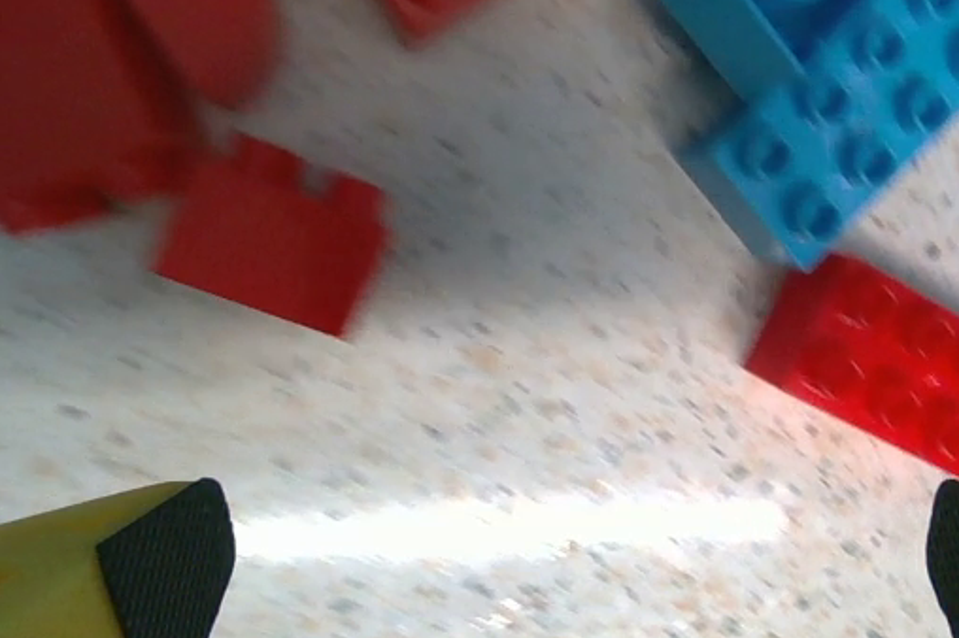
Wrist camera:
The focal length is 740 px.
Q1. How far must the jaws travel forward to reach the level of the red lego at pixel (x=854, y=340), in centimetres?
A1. 6.0 centimetres.

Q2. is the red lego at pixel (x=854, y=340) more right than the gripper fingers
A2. Yes.

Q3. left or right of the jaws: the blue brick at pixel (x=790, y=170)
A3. Right.

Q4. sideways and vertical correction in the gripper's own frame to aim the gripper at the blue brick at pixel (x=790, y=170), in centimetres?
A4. Right by 4.0 centimetres / up by 2.3 centimetres.

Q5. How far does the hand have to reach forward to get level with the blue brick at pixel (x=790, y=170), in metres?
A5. 0.066 metres.

